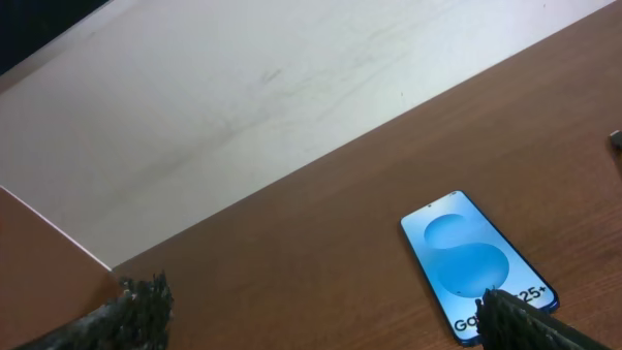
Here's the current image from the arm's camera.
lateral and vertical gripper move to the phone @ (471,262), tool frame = Right 11.8 centimeters / down 10.8 centimeters.
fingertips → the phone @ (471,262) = 22.1 centimeters.
